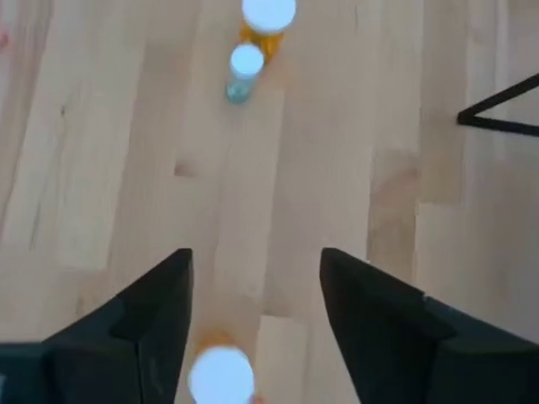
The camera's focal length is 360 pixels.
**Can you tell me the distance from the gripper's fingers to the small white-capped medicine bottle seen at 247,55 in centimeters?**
23.0 cm

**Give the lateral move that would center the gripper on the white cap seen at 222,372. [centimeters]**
1.0 cm left

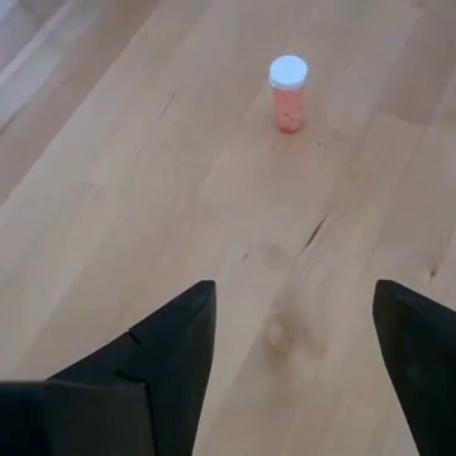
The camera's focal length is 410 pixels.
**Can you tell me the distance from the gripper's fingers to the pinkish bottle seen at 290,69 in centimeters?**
22.1 cm

